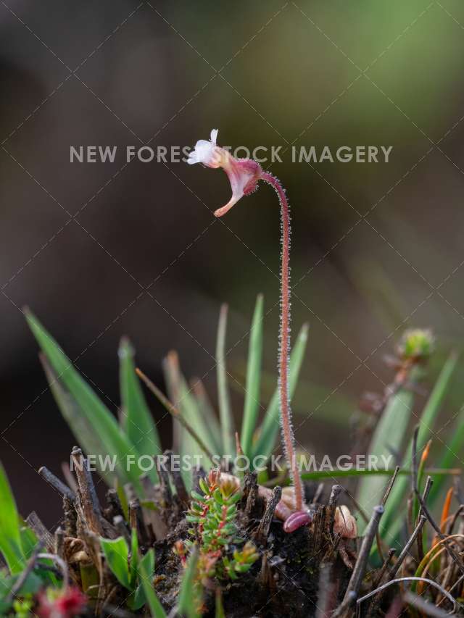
- camera to the dried twig at [362, 558] distance pls
1. 8.1 inches
2. 5.5 inches
3. 3.7 inches
4. 2.6 inches
- 3. 3.7 inches
- So how far away from us is the curved flower stem at [286, 340] in this picture?
1. 7.6 inches
2. 4.3 inches
- 2. 4.3 inches
- I want to know how far the green grass blade at [88, 405] is from the camera.
1. 9.0 inches
2. 5.1 inches
- 2. 5.1 inches
- How far off is the dead stem at [408, 579] from whoever took this picture?
1. 1.8 inches
2. 2.7 inches
3. 4.0 inches
4. 6.0 inches
- 3. 4.0 inches
- How far do you reckon the dead stem at [408, 579] is from the dried twig at [362, 558]?
- 0.4 inches
- I need the actual distance from the green grass blade at [88, 405] to the curved flower stem at [286, 340], not the on-screen one.
1. 0.8 inches
2. 1.3 inches
- 2. 1.3 inches
